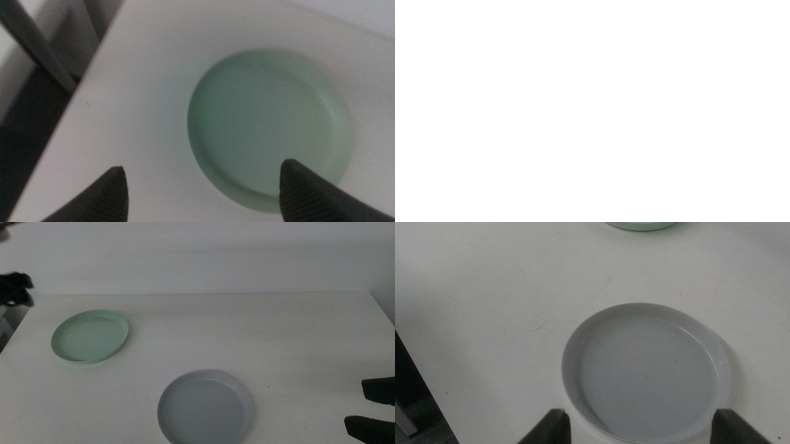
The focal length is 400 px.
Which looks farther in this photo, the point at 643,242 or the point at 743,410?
the point at 643,242

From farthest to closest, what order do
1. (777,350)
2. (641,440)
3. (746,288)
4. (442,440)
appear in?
(442,440) → (746,288) → (777,350) → (641,440)

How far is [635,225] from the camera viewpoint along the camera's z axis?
1.968ft

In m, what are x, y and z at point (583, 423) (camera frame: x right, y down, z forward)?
(-0.010, 0.095, 0.426)

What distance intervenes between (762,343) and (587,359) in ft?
0.701

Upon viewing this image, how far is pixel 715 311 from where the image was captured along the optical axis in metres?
0.509

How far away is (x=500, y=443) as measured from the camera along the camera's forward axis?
41.7cm

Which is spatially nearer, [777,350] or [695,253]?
[777,350]

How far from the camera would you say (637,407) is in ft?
1.406

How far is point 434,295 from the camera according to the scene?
550 millimetres

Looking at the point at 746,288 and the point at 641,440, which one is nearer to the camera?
the point at 641,440

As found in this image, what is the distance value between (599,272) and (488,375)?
20.8 cm

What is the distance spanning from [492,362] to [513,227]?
250 millimetres

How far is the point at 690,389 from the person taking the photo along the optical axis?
1.441ft

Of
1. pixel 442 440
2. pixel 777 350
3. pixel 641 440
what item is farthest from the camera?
pixel 442 440

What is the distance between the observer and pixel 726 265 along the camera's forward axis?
555 millimetres

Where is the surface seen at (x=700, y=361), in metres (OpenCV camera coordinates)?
(0.127, 0.033, 0.462)

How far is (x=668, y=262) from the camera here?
0.566m

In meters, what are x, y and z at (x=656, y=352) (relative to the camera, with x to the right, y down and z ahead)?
(0.076, 0.023, 0.471)

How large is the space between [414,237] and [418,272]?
3.19 inches

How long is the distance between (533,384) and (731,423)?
37.3 centimetres

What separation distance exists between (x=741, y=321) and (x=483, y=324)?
327mm

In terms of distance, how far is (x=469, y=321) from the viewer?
1.705ft
